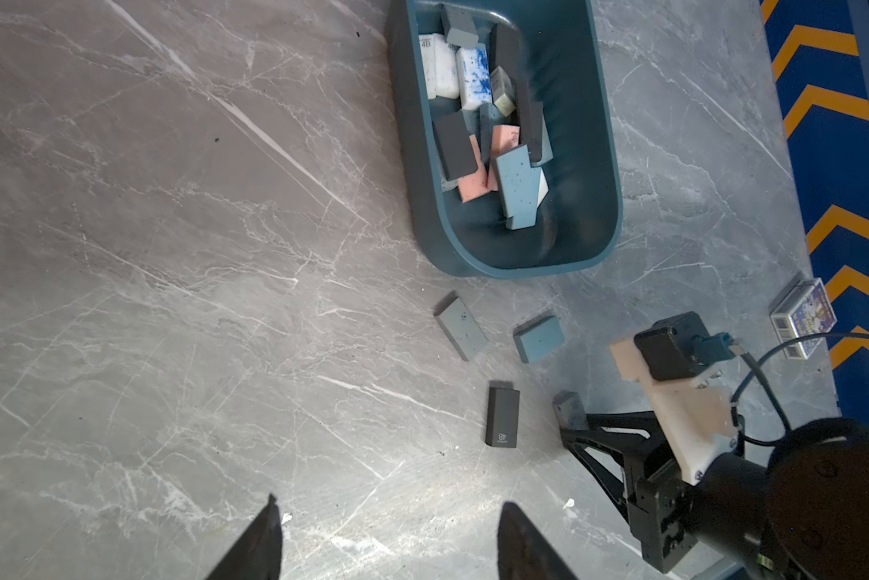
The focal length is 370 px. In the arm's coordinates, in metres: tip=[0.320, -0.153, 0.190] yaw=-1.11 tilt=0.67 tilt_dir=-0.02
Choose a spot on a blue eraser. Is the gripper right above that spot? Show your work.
Blue eraser: at (539, 338)
Spot straight below the gripper: (306, 419)
Gap right in the image ≈ 0.198 m
Gap up in the image ≈ 0.056 m
Image right, in the arm's axes = (cos(yaw), sin(yaw)) = (cos(-1.11), sin(-1.11)) = (0.445, -0.896)
Image up, in the arm's axes = (-sin(yaw), cos(yaw)) = (0.896, 0.445)
Move = gap right · image right + gap up · image up = 0.198 · (0.445, -0.896) + 0.056 · (0.896, 0.445) = (0.138, -0.152) m
Goal = tip + move = (0.320, -0.153) + (0.138, -0.152) = (0.458, -0.305) m
Length of the move = √(0.138² + (-0.152)²) = 0.205 m
Lined up (within 0.02 m)? 0.205 ≥ 0.02, so no
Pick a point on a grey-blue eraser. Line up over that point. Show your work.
Grey-blue eraser: at (460, 327)
Spot straight below the gripper: (306, 419)
Gap right in the image ≈ 0.117 m
Gap up in the image ≈ 0.063 m
Image right, in the arm's axes = (cos(yaw), sin(yaw)) = (cos(-1.11), sin(-1.11)) = (0.445, -0.896)
Image up, in the arm's axes = (-sin(yaw), cos(yaw)) = (0.896, 0.445)
Move = gap right · image right + gap up · image up = 0.117 · (0.445, -0.896) + 0.063 · (0.896, 0.445) = (0.109, -0.077) m
Goal = tip + move = (0.320, -0.153) + (0.109, -0.077) = (0.429, -0.230) m
Length of the move = √(0.109² + (-0.077)²) = 0.133 m
Lined up before the move (within 0.02 m)? 0.133 ≥ 0.02, so no
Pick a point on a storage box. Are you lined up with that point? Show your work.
Storage box: at (584, 117)
Spot straight below the gripper: (306, 419)
Gap right in the image ≈ 0.212 m
Gap up in the image ≈ 0.224 m
Image right, in the arm's axes = (cos(yaw), sin(yaw)) = (cos(-1.11), sin(-1.11)) = (0.445, -0.896)
Image up, in the arm's axes = (-sin(yaw), cos(yaw)) = (0.896, 0.445)
Move = gap right · image right + gap up · image up = 0.212 · (0.445, -0.896) + 0.224 · (0.896, 0.445) = (0.295, -0.090) m
Goal = tip + move = (0.320, -0.153) + (0.295, -0.090) = (0.615, -0.243) m
Length of the move = √(0.295² + (-0.090)²) = 0.308 m
Lined up (within 0.02 m)? 0.308 ≥ 0.02, so no
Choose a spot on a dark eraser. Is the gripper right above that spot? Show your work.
Dark eraser: at (502, 418)
Spot straight below the gripper: (306, 419)
Gap right in the image ≈ 0.157 m
Gap up in the image ≈ -0.006 m
Image right, in the arm's axes = (cos(yaw), sin(yaw)) = (cos(-1.11), sin(-1.11)) = (0.445, -0.896)
Image up, in the arm's axes = (-sin(yaw), cos(yaw)) = (0.896, 0.445)
Move = gap right · image right + gap up · image up = 0.157 · (0.445, -0.896) + (-0.006) · (0.896, 0.445) = (0.064, -0.143) m
Goal = tip + move = (0.320, -0.153) + (0.064, -0.143) = (0.384, -0.296) m
Length of the move = √(0.064² + (-0.143)²) = 0.157 m
Lined up (within 0.02 m)? 0.157 ≥ 0.02, so no
